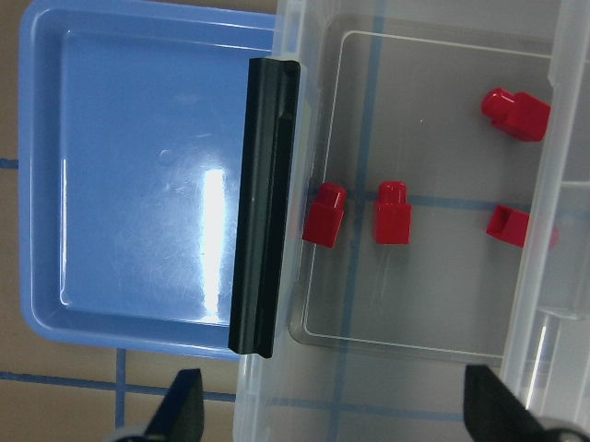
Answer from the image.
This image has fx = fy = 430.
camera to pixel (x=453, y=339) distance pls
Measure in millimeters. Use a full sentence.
From where the picture was taken, pixel (x=453, y=339) is about 449 millimeters away.
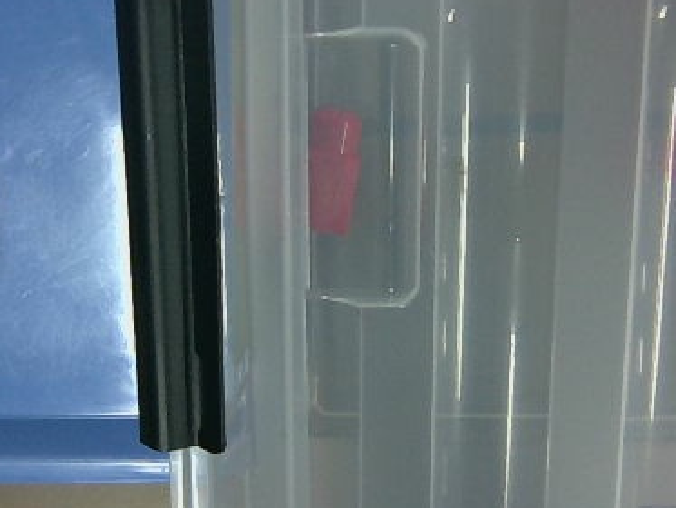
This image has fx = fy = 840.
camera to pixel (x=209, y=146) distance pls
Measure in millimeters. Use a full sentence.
From where the picture was taken, pixel (x=209, y=146) is about 240 millimeters away.
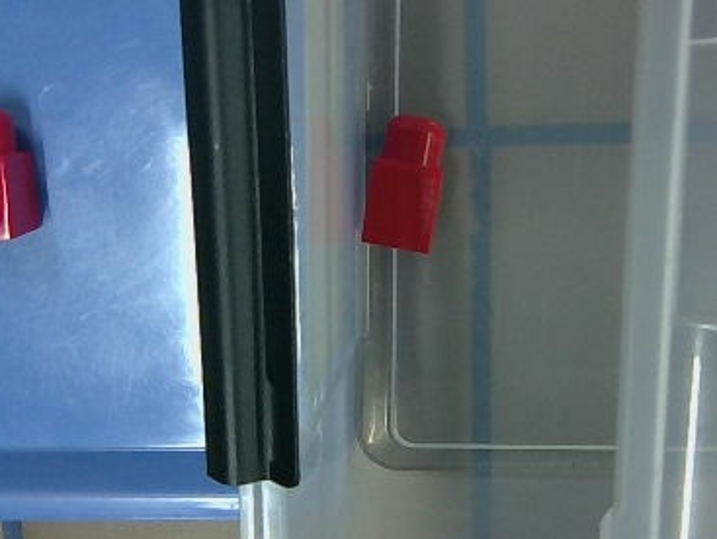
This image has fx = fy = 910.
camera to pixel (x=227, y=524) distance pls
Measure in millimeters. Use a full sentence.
From where the picture was taken, pixel (x=227, y=524) is about 459 millimeters away.
